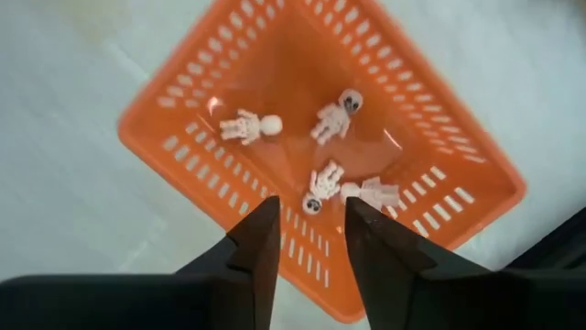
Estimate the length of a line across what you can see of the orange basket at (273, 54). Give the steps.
Actual size ≈ 15.2 cm
Opposite edges: (195, 27), (455, 247)
Size in pixels = √((455 − 195)² + (247 − 27)²) = 341 px
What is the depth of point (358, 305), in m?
0.16
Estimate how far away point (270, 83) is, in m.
0.17
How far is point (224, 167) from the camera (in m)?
0.17
